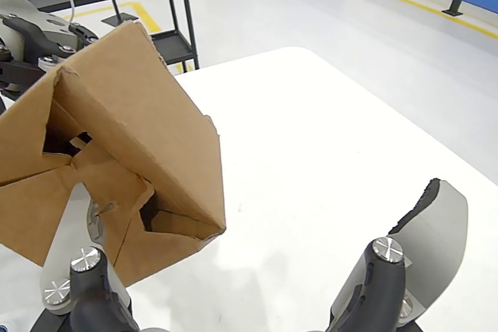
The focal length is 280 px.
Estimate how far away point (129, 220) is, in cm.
13.2
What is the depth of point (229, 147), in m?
0.48
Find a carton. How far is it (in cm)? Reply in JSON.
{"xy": [110, 121], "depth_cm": 10.4}
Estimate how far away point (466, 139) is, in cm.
132.1
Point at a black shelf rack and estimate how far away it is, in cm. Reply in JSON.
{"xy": [175, 48], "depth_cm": 148.0}
